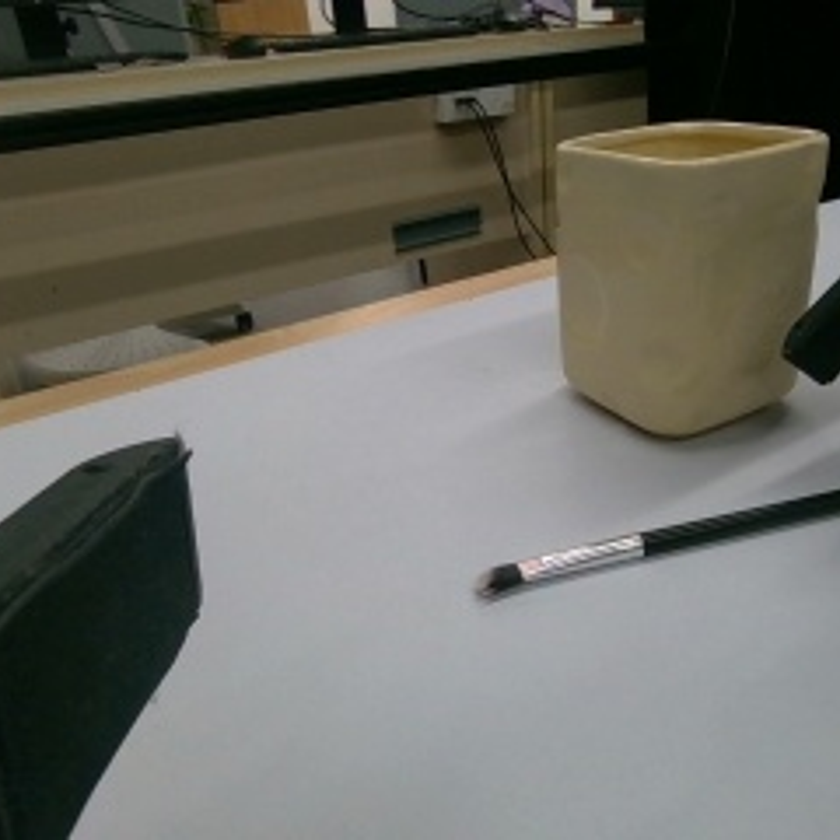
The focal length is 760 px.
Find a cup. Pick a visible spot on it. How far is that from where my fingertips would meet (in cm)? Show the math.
Where the fingertips would meet: pixel (535, 470), depth ~ 11.4 cm
Cup: pixel (687, 197), depth ~ 25.4 cm
Ahead = object depth - fingertip depth = 25.4 - 11.4 = 14.0 cm
Right of the fingertips ~ 6.3 cm
Down from the fingertips ~ -8.2 cm
Total distance = sqrt(ahead**2 + right**2 + down**2) = sqrt(14.0**2 + 6.3**2 + (-8.2)**2) = 17.4 cm
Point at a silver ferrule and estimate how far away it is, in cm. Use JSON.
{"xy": [586, 558], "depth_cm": 24.2}
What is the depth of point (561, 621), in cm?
22.1
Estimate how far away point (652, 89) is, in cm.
142.1
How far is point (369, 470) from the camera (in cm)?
30.5
